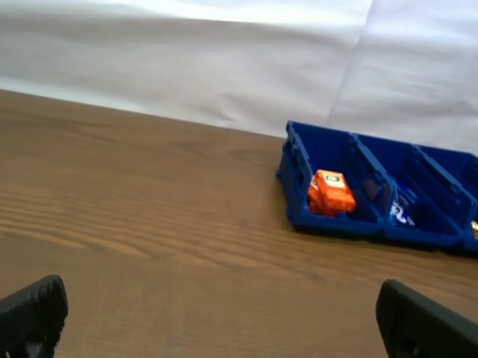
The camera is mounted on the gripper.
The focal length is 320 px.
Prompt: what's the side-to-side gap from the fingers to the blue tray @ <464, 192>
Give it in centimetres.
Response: The TCP must translate sideways to align with the blue tray @ <464, 192>, by 27.6 centimetres to the right.

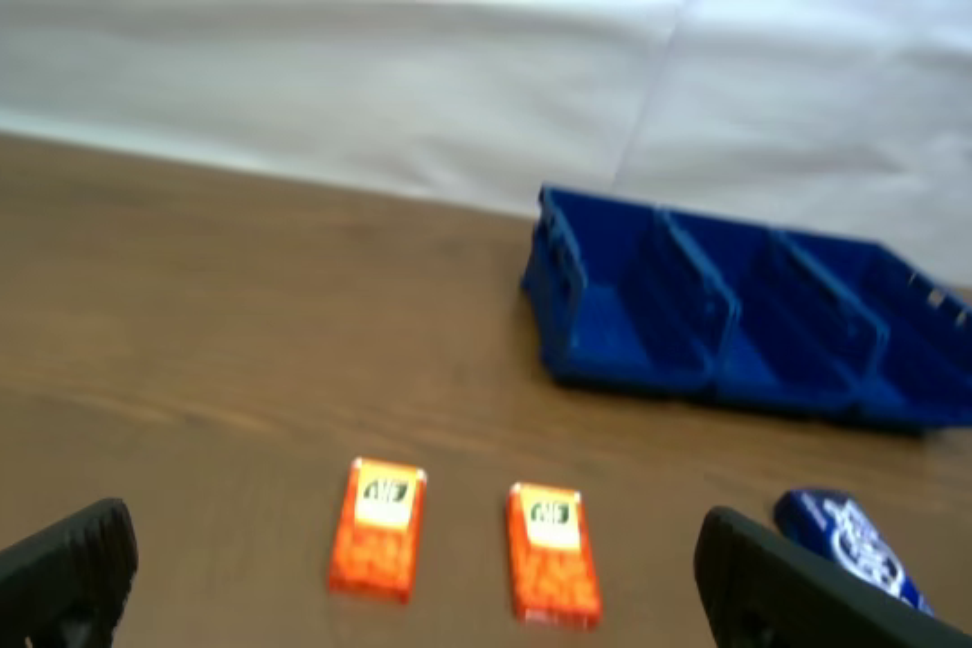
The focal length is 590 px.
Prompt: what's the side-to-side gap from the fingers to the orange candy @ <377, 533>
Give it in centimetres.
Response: The TCP must translate sideways to align with the orange candy @ <377, 533>, by 2.0 centimetres to the left.

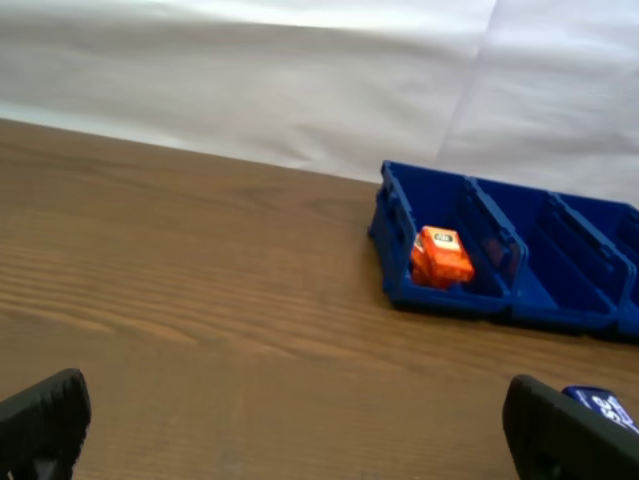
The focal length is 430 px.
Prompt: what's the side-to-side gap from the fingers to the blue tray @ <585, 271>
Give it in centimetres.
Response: The TCP must translate sideways to align with the blue tray @ <585, 271>, by 26.8 centimetres to the right.

